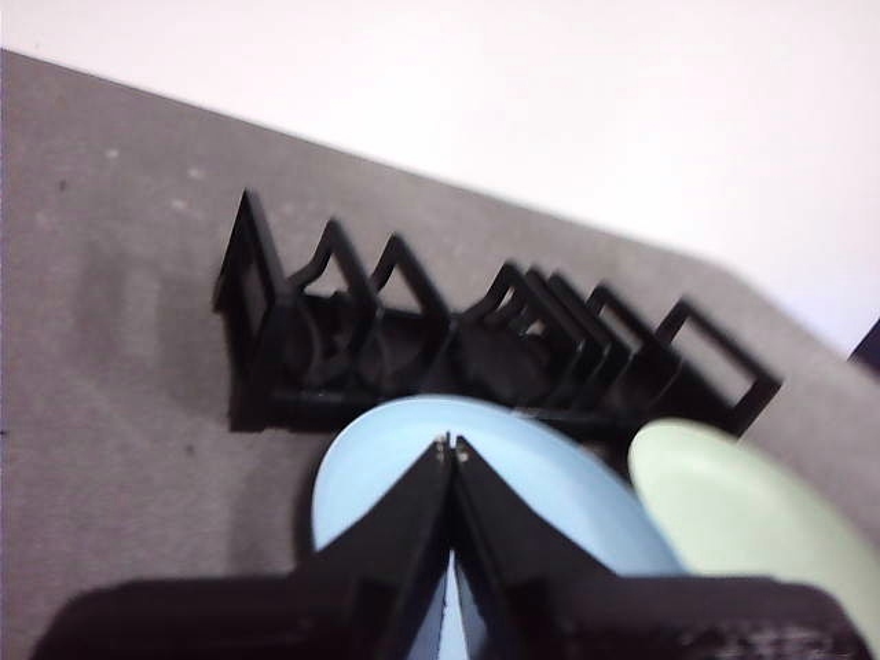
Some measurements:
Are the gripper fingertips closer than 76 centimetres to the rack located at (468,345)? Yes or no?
yes
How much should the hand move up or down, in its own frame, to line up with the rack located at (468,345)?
down: 3.6 inches
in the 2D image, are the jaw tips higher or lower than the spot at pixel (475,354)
lower
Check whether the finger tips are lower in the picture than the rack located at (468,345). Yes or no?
yes
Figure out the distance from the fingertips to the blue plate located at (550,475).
10.0 inches
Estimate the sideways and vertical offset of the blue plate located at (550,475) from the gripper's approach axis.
right: 2.3 inches / down: 5.5 inches
